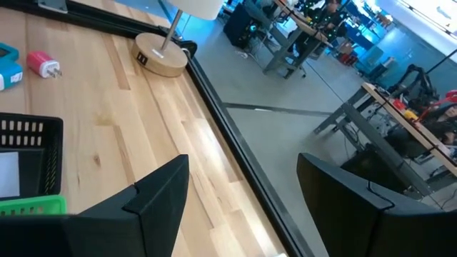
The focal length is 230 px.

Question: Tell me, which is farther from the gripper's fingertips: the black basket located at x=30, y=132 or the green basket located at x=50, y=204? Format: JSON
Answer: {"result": "black basket"}

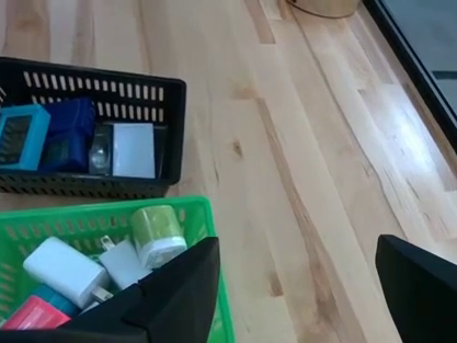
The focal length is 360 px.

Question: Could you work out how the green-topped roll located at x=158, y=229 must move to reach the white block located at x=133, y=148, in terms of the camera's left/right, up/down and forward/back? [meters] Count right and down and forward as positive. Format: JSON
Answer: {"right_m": -0.049, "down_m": -0.065, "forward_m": 0.080}

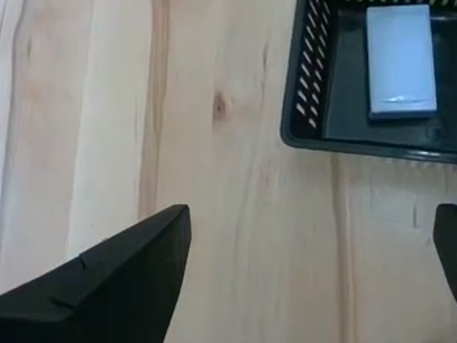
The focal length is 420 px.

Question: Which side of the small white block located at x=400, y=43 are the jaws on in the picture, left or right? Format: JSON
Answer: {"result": "left"}

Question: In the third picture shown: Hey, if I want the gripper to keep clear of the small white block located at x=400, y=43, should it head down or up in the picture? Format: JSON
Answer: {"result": "down"}

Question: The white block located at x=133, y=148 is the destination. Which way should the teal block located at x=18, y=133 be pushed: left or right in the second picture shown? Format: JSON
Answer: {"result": "right"}

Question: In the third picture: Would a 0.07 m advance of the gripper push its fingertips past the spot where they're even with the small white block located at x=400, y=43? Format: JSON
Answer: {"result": false}

